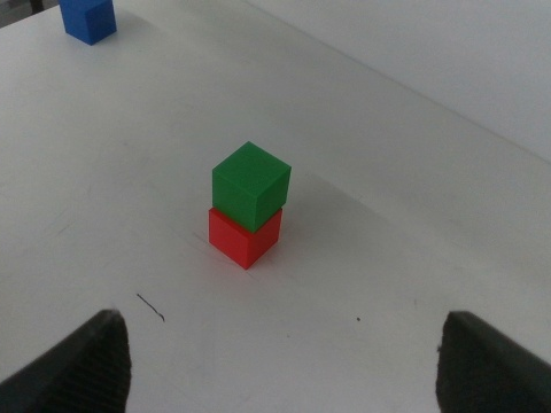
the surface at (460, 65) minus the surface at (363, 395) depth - 23.1 cm
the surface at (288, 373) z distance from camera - 43.4 cm
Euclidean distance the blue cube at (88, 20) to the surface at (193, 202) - 32.2 cm
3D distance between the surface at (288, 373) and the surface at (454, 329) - 34.2 cm
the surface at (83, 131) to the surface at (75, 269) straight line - 19.4 cm
